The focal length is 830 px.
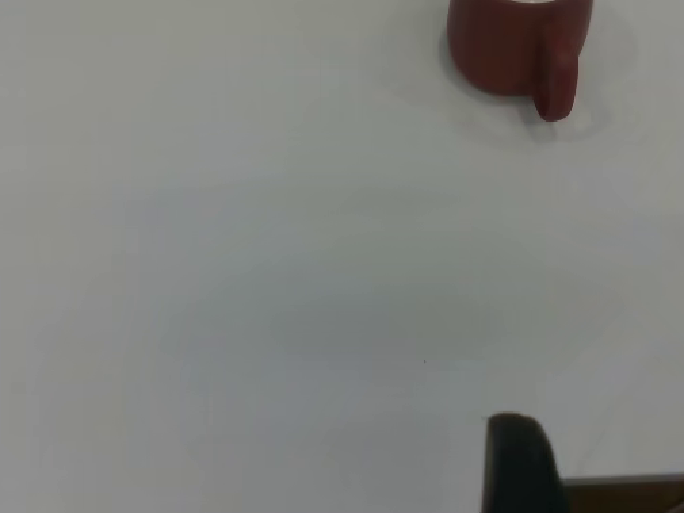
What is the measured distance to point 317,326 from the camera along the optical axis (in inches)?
20.14

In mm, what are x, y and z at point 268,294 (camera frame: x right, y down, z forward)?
(-46, 24, 523)

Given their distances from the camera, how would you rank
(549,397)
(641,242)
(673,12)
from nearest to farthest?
(549,397) → (641,242) → (673,12)

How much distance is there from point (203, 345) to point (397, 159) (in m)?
0.18

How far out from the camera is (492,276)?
52.0 centimetres

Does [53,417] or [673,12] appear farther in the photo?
[673,12]

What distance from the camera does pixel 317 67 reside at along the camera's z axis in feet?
1.97

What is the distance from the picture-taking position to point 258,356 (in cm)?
50.5

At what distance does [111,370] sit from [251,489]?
4.48 inches

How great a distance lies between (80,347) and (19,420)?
0.05 metres

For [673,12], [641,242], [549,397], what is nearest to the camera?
[549,397]

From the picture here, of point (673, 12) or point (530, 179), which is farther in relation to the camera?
point (673, 12)

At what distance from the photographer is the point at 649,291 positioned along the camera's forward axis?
50.9 centimetres

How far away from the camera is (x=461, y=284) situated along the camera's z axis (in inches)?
20.41

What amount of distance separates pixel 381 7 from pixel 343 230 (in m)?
0.19

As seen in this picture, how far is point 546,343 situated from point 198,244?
0.753 feet

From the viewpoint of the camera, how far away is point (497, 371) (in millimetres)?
492

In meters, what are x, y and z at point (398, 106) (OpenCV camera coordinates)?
(0.040, -0.105, 0.582)

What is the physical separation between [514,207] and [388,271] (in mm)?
95

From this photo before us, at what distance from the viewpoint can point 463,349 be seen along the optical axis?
0.50 meters

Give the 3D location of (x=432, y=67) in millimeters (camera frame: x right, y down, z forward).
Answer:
(65, -135, 596)

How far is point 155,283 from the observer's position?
0.53m

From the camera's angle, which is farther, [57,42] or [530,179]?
[57,42]
